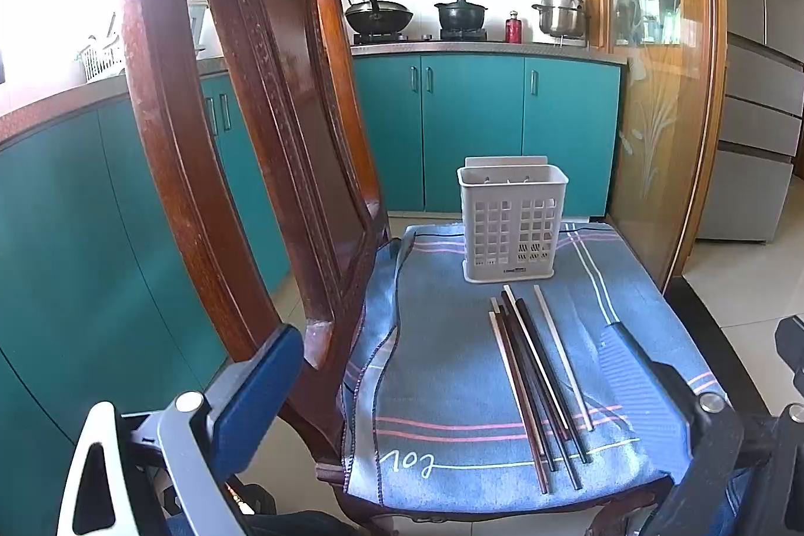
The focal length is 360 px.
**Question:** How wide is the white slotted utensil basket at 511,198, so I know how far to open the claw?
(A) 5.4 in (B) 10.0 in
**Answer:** (A) 5.4 in

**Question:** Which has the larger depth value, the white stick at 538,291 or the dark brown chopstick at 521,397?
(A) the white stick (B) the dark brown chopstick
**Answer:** (A) the white stick

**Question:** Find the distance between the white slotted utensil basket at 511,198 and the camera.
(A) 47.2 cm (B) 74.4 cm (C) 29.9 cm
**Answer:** (A) 47.2 cm

